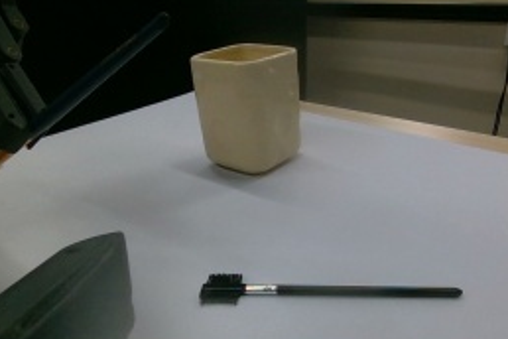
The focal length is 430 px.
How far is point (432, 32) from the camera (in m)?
1.436
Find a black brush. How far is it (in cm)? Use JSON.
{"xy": [221, 290], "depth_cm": 27.4}
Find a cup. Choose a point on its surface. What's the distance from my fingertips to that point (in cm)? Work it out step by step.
Where the fingertips would meet: pixel (331, 242), depth ≈ 11.2 cm
Cup: pixel (245, 75), depth ≈ 37.1 cm
Ahead = object depth - fingertip depth = 37.1 - 11.2 = 25.9 cm
Right of the fingertips ≈ -5.5 cm
Down from the fingertips ≈ -12.9 cm
Straight-line distance = √(ahead² + right² + down²) = √(25.9² + (-5.5)² + (-12.9)²) = 29.5 cm
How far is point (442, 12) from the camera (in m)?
1.089
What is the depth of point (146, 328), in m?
0.254
